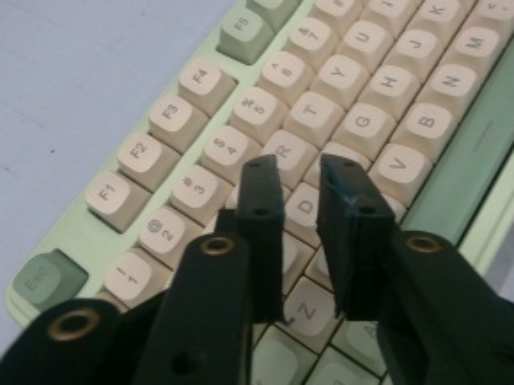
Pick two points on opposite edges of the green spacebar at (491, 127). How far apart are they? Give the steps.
Physical size: about 1.7 cm
Opposite edges: (469, 114), (513, 140)
Apparent size = sqrt((513 - 469)^2 + (140 - 114)^2) = 51 px
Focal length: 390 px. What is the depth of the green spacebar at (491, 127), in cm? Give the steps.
Distance from the camera = focal length * physical size / apparent size = 390 * 1.7 / 51 = 13.0 cm
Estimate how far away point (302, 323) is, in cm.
11.5
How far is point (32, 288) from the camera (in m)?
0.131
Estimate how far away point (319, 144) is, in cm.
14.0
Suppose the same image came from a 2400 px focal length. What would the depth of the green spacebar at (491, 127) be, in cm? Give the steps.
Distance from the camera = focal length * physical size / apparent size = 2400 * 1.7 / 51 = 80.0 cm
